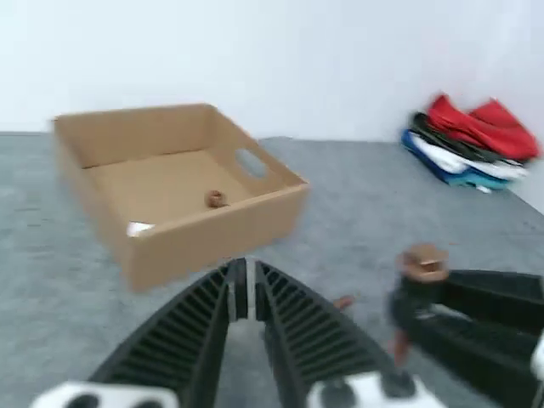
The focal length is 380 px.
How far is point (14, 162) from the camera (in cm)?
40.3
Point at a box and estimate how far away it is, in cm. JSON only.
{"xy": [140, 167], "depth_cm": 44.7}
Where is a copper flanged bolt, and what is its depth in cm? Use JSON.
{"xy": [422, 263], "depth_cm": 17.5}
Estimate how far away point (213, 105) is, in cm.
53.2
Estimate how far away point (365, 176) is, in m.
0.59
